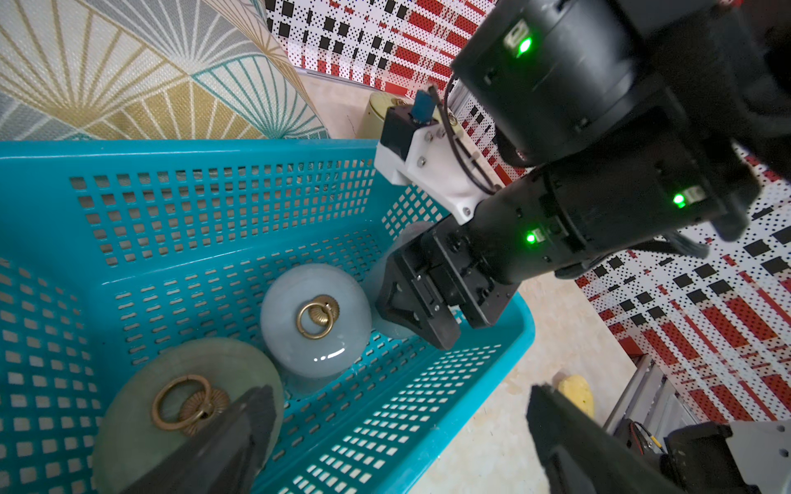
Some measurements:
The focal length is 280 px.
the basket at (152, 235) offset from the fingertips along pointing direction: 5.6 inches.
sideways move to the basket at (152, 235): 7.9 inches to the left.
